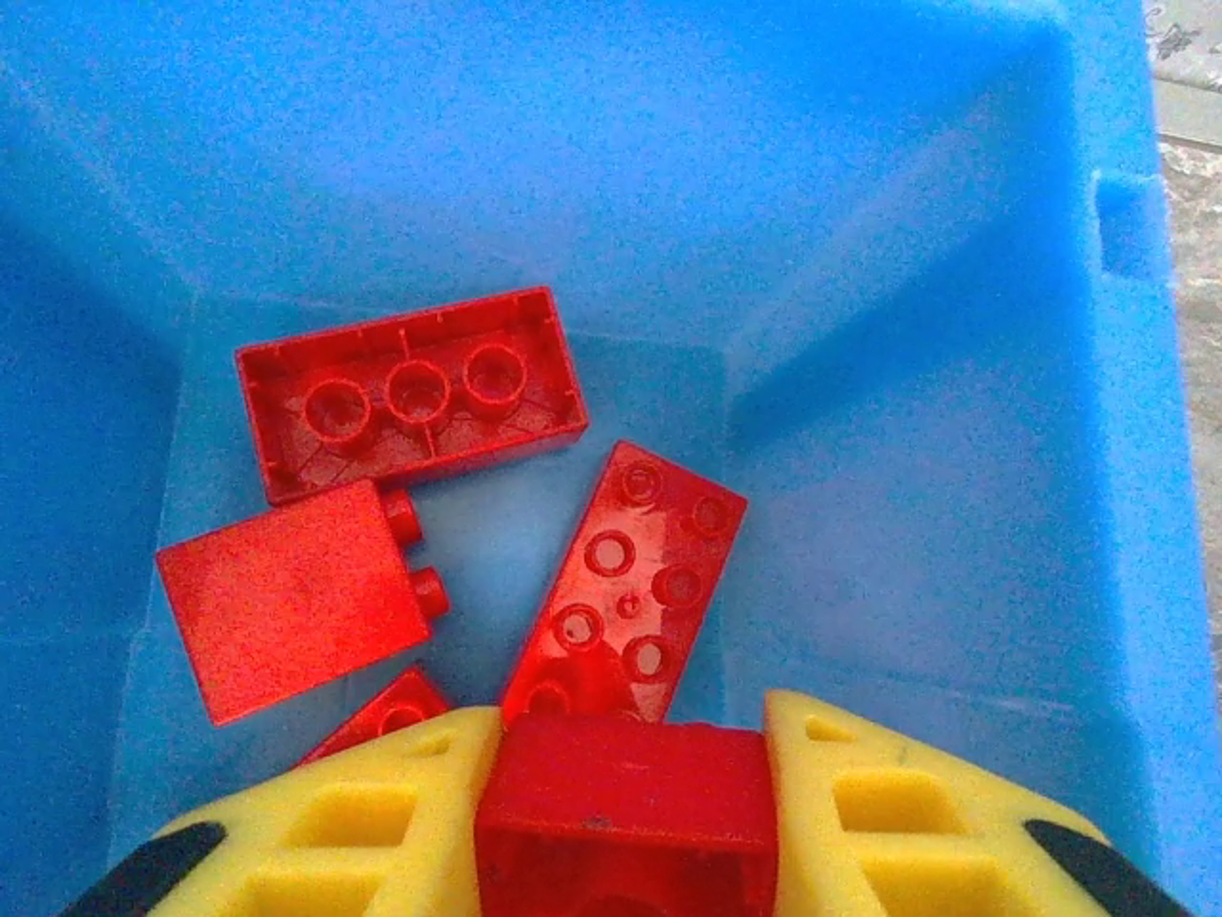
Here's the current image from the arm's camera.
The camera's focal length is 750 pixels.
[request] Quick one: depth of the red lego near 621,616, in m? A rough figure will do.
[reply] It's about 0.15 m away.
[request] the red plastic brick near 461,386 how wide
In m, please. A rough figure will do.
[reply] I'd estimate 0.03 m.
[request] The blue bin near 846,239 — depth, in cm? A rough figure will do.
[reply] 13 cm, roughly.
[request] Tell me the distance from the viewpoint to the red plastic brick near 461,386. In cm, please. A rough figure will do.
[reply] The camera is 16 cm from the red plastic brick near 461,386.
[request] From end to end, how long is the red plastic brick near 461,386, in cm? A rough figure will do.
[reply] Around 6 cm long.
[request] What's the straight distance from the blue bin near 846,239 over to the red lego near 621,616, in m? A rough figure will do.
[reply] Close to 0.08 m.
